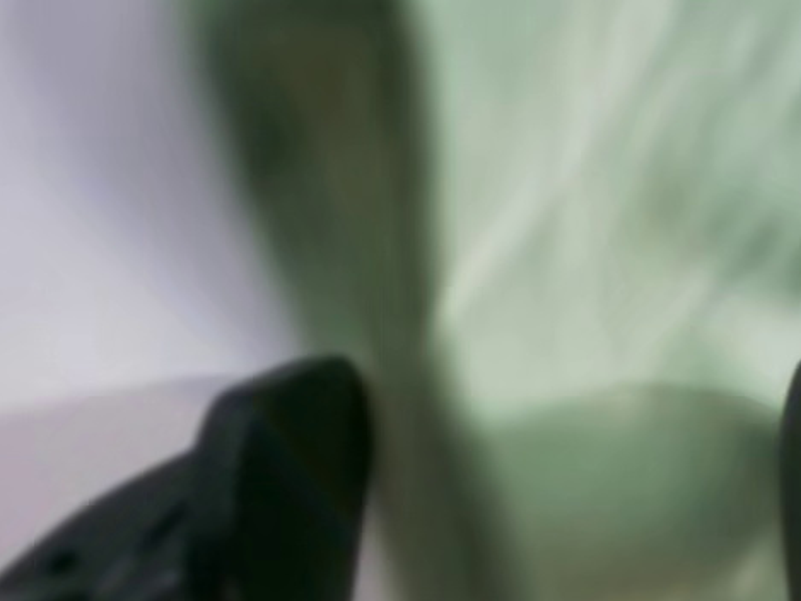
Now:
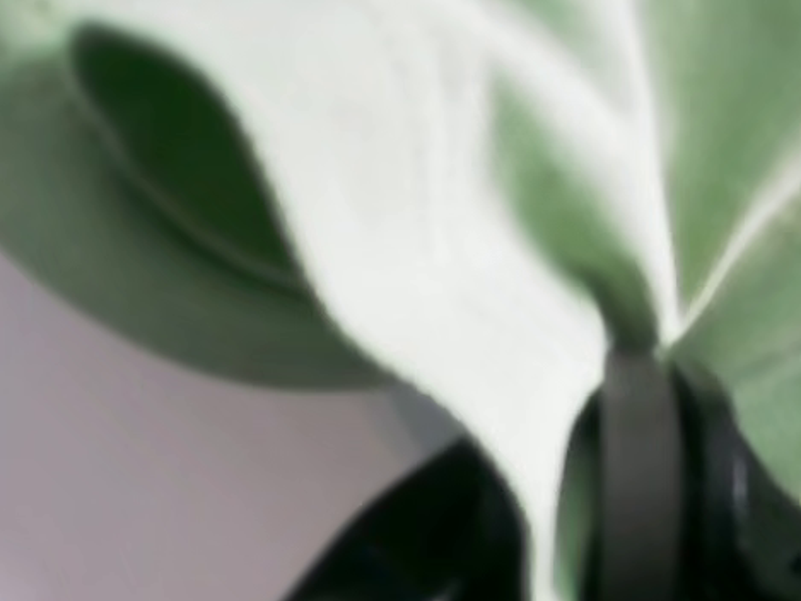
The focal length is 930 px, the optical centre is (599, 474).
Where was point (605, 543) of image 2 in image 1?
moved
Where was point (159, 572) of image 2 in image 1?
out of view
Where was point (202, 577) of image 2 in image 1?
out of view
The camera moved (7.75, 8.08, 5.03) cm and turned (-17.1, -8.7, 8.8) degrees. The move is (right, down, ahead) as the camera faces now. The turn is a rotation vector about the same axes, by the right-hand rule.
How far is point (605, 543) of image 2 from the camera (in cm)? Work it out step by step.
Match in image 1: it moved, so can't triangulate
Depth by eye ≈ 9.0 cm
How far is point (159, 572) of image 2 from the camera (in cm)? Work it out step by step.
Match in image 1: out of view, so can't triangulate
Depth by eye ≈ 11.1 cm
